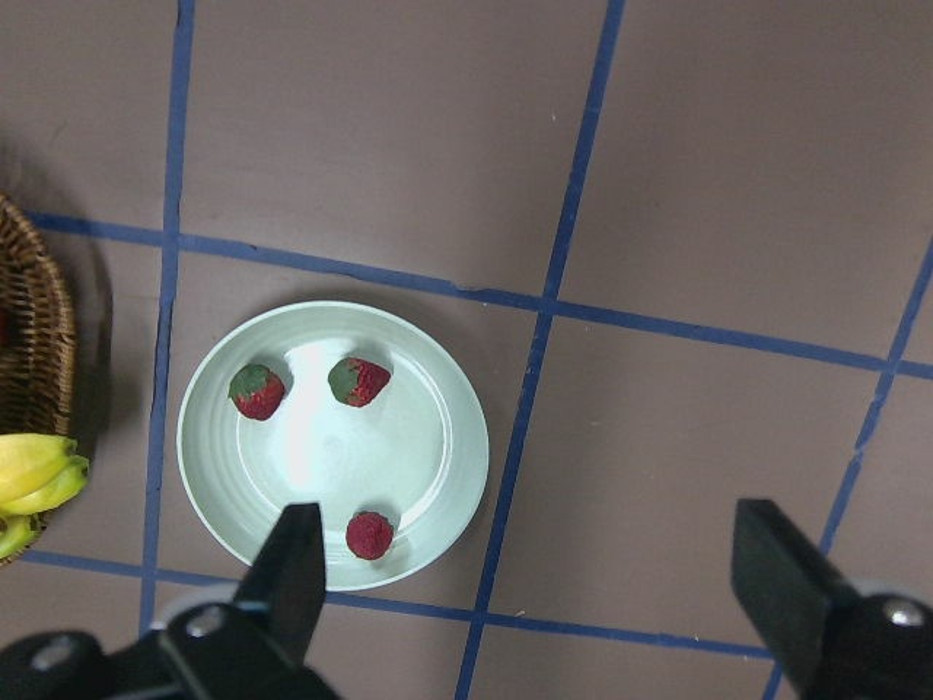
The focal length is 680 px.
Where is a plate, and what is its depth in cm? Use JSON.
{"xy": [406, 455], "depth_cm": 45.6}
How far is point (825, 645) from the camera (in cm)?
10.3
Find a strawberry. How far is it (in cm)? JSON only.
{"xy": [257, 390], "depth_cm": 41.3}
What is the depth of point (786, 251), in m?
0.435
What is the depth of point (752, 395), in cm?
46.1
